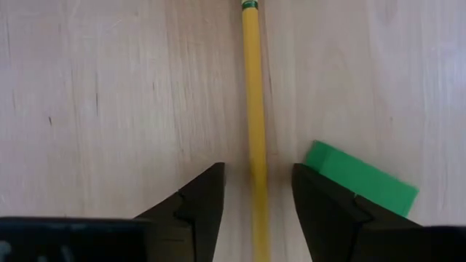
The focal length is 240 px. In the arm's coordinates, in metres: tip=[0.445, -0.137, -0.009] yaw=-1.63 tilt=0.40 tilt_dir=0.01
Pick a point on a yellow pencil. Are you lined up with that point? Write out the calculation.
Yellow pencil: at (252, 109)
Where the gripper would land: (257, 174)
Offset right in the picture ≈ -0.003 m
Offset up in the picture ≈ 0.029 m
Picture right, in the arm's axes = (cos(yaw), sin(yaw)) = (cos(-1.63), sin(-1.63)) = (-0.059, -0.998)
Picture up, in the arm's axes = (-sin(yaw), cos(yaw)) = (0.998, -0.059)
Move = offset right * picture right + offset up * picture up = -0.003 * (-0.059, -0.998) + 0.029 * (0.998, -0.059) = (0.029, 0.001) m
Goal = tip + move = (0.445, -0.137) + (0.029, 0.001) = (0.474, -0.136) m
Length of the move = sqrt(0.029^2 + 0.001^2) = 0.029 m
Lined up (within 0.02 m)? 0.029 >= 0.02, so no
